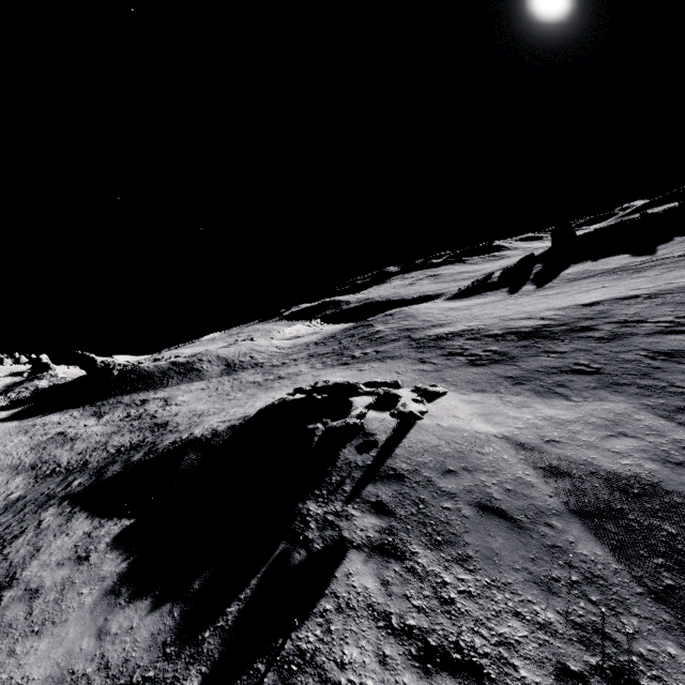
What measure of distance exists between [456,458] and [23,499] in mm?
18648

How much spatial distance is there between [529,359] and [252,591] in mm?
13170

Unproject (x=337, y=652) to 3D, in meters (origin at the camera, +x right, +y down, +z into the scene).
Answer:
(-0.07, 4.57, 5.05)

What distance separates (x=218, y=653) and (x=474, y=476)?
6131 millimetres

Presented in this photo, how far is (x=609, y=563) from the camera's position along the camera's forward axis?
19.5 ft

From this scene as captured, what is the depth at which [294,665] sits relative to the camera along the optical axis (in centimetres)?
492

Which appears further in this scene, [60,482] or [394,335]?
[394,335]

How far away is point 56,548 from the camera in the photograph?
371 inches

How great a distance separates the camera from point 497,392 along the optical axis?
12.5 m

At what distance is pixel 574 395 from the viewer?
36.0ft

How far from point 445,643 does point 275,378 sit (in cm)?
2112

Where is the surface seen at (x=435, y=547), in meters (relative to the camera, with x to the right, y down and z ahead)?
(1.84, 4.06, 6.79)

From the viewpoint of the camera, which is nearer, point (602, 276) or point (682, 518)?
point (682, 518)

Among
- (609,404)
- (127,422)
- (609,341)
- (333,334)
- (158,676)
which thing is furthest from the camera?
(333,334)

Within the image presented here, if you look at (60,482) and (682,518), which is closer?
(682,518)

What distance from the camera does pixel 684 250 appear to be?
1131 inches

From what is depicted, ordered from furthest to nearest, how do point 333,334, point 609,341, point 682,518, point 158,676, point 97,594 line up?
point 333,334
point 609,341
point 97,594
point 682,518
point 158,676

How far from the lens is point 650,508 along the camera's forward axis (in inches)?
260

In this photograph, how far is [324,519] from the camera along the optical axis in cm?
772

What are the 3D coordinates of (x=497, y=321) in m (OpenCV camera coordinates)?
(9.86, -1.33, 21.84)

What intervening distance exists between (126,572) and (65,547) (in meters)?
3.07

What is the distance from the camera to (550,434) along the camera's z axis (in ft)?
30.0

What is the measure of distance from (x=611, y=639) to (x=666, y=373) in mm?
9063
